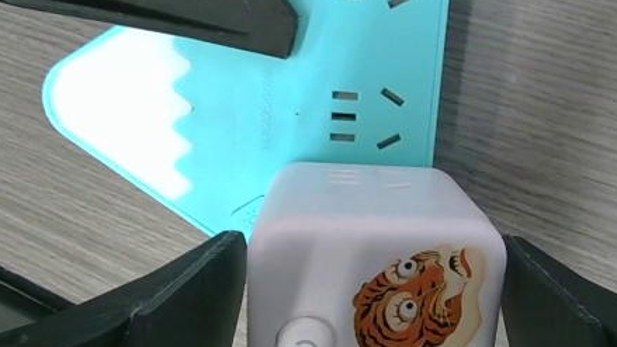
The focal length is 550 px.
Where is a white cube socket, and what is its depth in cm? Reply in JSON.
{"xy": [378, 260], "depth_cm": 11.7}
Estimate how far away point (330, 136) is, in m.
0.168
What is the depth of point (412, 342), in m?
0.122
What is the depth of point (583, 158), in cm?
18.4
